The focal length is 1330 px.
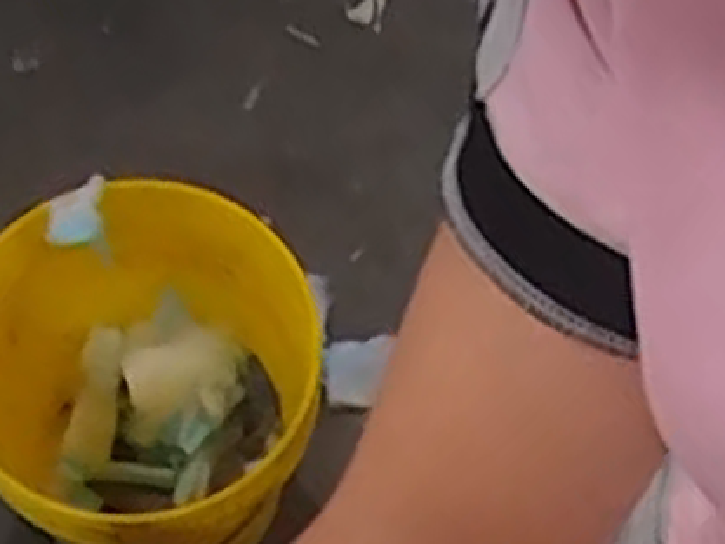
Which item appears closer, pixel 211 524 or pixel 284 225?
pixel 211 524

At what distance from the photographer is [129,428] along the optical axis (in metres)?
1.378

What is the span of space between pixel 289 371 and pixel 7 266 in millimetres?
314

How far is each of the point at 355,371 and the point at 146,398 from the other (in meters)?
0.249

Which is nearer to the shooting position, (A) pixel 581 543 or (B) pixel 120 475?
(A) pixel 581 543

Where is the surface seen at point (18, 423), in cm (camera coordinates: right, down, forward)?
(-36.0, 15.8, 137.9)

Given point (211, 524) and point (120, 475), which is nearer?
point (211, 524)

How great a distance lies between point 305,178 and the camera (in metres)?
1.657

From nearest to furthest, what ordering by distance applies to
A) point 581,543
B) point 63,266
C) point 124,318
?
1. point 581,543
2. point 63,266
3. point 124,318

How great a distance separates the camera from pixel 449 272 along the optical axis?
1.203 feet

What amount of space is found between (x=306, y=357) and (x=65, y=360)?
26.0cm

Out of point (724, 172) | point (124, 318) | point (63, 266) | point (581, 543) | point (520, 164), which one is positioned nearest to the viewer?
point (724, 172)

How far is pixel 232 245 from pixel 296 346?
0.132 meters

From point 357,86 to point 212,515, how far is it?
0.794m

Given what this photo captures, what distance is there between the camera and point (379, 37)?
5.826ft

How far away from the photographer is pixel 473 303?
0.357 m

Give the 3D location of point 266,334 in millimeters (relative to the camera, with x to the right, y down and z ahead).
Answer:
(-96, 63, 1334)

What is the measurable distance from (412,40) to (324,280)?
439 millimetres

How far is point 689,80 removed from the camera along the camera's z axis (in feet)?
0.826

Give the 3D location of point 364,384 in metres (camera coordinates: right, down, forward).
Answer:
(0.002, 0.127, 1.492)

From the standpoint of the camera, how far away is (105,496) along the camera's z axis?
1384mm

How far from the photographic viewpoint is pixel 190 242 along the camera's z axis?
4.200 ft

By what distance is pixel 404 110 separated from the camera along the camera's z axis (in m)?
1.792
